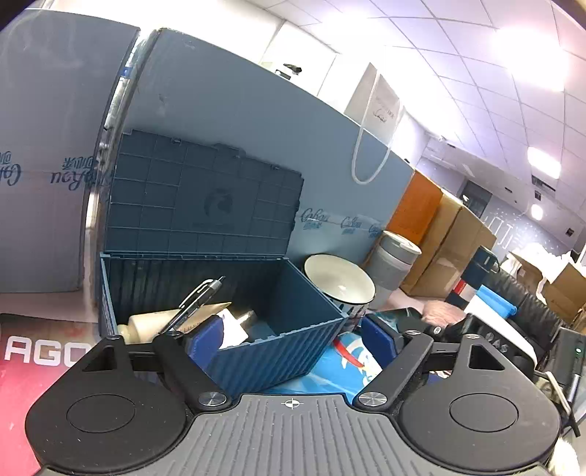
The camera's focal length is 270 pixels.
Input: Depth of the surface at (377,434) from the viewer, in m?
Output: 0.048m
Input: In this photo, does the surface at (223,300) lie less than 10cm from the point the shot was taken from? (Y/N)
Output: N
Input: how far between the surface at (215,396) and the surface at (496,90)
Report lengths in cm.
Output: 358.1cm
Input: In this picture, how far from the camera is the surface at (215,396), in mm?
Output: 62mm
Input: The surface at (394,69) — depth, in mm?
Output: 3249mm
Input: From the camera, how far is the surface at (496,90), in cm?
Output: 204.2cm
